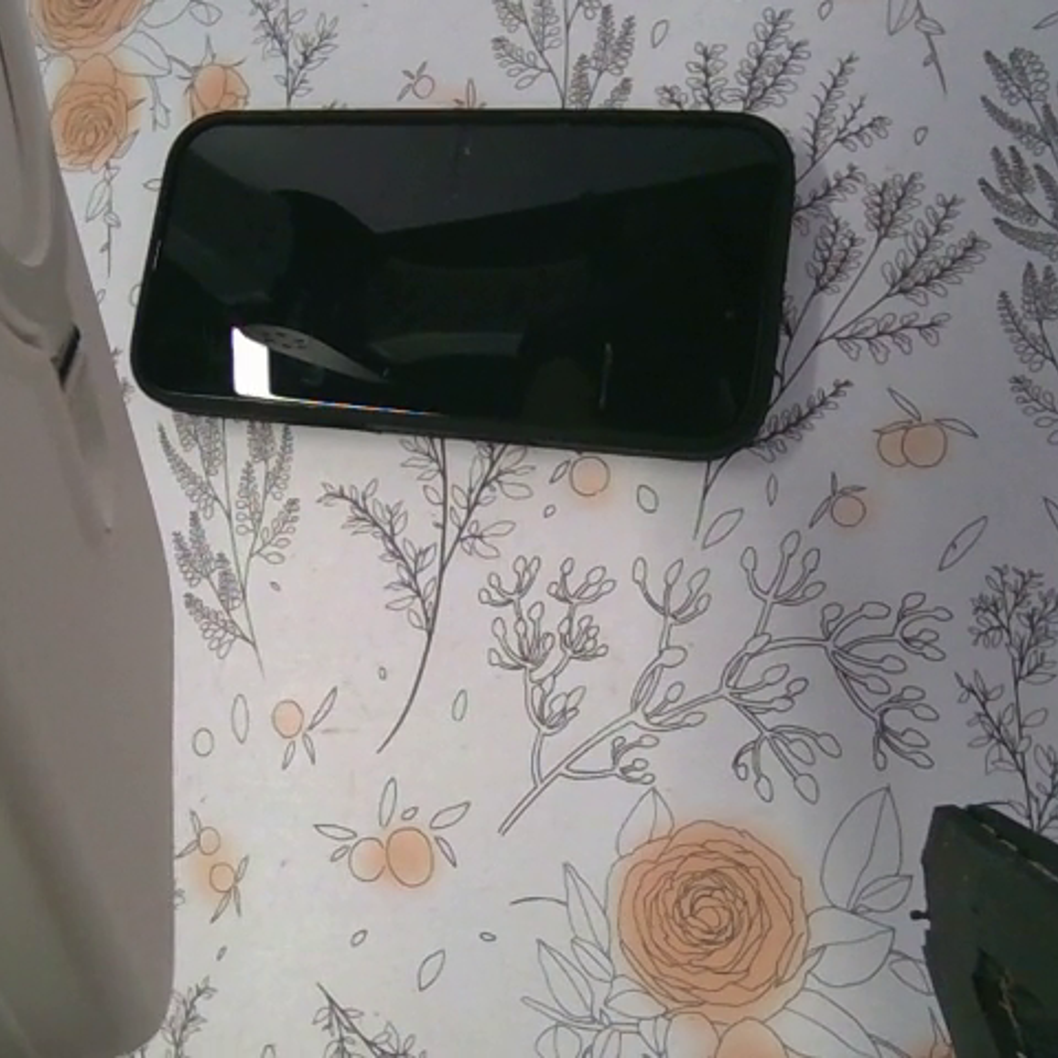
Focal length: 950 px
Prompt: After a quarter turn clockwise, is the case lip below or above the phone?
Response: below

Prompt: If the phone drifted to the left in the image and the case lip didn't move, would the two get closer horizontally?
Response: no

